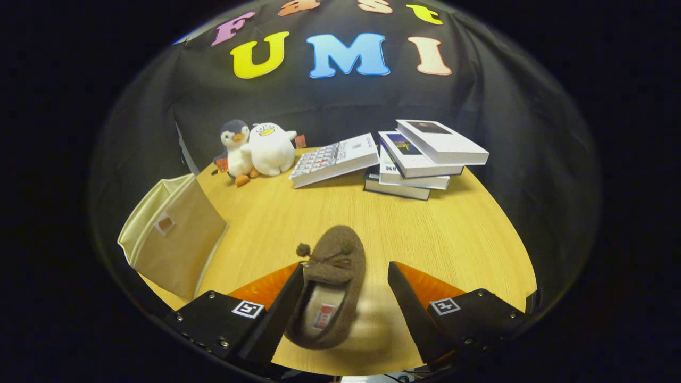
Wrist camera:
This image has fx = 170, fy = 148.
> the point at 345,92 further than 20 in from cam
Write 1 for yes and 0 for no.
1
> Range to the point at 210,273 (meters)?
The camera is 0.26 m from the point at 210,273.
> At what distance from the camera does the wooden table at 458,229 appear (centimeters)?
Somewhere near 31 cm.
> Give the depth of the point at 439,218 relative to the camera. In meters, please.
Somewhere near 0.33 m.
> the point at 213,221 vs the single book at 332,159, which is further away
It's the single book at 332,159.
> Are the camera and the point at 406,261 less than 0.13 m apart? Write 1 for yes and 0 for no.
0
